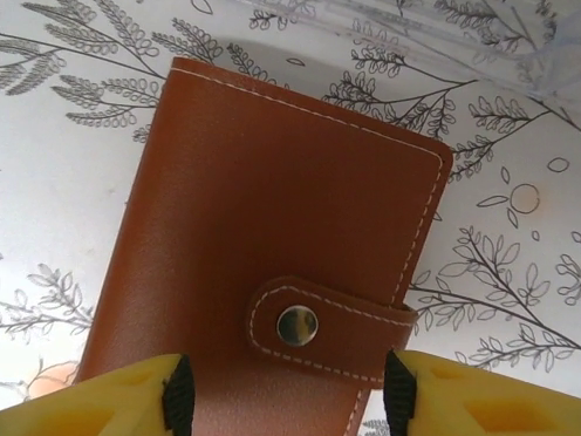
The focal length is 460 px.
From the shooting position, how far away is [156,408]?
0.072 meters

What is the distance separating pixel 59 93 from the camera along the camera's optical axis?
11.9 cm

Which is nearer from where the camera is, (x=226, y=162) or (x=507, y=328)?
(x=226, y=162)

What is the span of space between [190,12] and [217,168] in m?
0.046

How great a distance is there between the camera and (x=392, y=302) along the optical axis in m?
0.114

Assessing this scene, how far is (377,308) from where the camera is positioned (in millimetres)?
112

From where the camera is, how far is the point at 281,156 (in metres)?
0.106

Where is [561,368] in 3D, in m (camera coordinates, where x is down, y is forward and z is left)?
(0.047, 0.144, -0.084)

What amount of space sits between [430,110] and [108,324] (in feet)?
0.335

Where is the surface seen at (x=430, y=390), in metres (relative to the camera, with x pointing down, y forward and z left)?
(0.027, 0.074, -0.022)

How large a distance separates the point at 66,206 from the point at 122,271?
3.0 centimetres

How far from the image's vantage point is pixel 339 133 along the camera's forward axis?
10.6cm

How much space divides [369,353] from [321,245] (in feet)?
0.096

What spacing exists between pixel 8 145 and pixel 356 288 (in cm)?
9.9

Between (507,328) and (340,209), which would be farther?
(507,328)

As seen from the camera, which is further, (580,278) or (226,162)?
(580,278)

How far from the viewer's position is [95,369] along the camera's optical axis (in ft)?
0.371

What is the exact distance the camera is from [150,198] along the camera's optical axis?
10.7cm

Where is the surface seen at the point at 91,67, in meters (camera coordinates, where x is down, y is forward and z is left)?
(-0.040, 0.119, 0.053)

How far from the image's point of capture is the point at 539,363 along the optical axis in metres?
0.143

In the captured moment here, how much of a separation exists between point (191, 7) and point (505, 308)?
12.5cm
